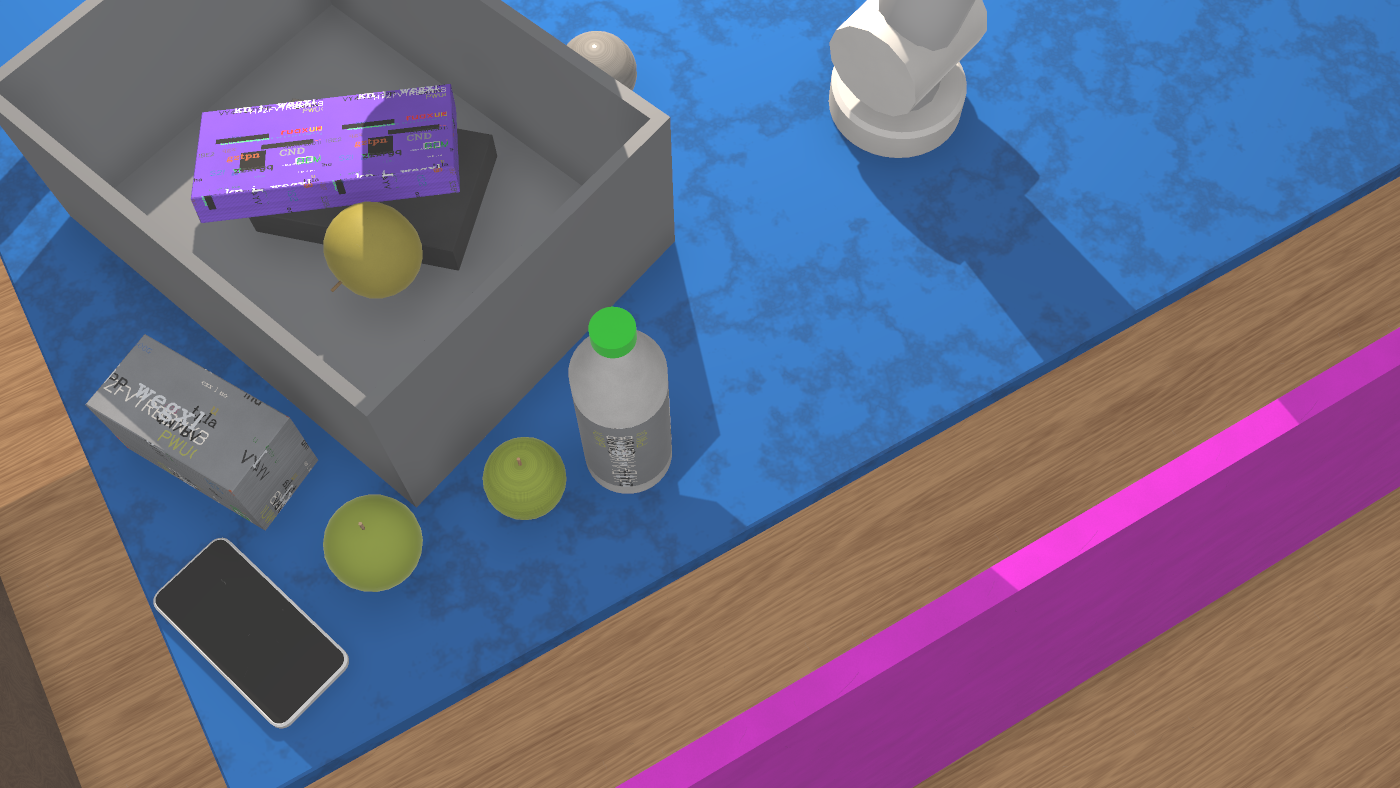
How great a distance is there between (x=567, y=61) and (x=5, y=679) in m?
1.129

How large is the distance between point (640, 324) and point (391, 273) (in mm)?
198

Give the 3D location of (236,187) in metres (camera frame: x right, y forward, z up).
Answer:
(-0.346, 1.047, 0.154)

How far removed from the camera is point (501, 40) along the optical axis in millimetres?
1061

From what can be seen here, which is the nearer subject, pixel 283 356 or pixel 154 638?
pixel 283 356

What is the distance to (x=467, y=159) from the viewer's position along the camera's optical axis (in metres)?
1.137

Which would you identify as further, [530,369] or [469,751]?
[469,751]

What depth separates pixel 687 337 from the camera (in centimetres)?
110.8

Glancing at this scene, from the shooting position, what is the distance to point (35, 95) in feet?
3.407

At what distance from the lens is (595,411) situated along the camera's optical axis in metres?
0.923

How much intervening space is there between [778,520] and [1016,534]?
86.8cm

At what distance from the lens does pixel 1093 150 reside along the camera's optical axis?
46.47 inches

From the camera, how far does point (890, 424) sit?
3.532ft

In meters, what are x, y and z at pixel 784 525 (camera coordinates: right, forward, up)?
(0.112, 1.859, -0.174)

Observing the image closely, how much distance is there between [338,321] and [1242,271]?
4.608ft

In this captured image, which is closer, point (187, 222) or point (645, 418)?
point (645, 418)

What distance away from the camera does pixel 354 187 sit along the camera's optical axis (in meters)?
1.055

